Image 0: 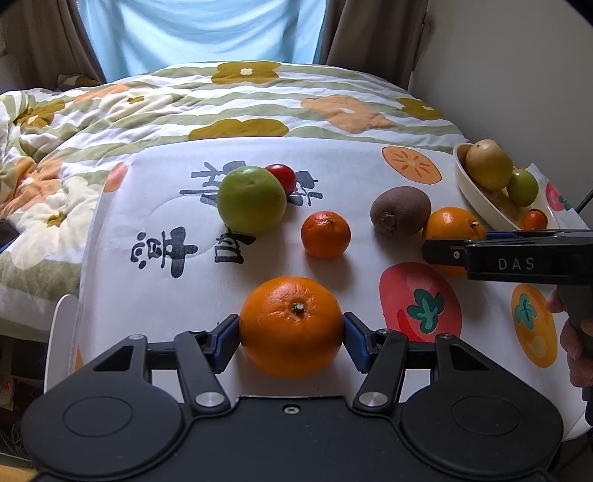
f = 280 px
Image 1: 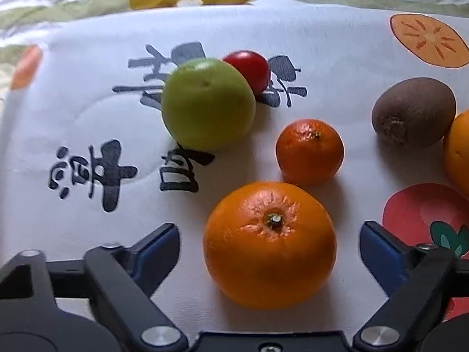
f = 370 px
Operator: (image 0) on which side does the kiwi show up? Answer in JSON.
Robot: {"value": "right"}
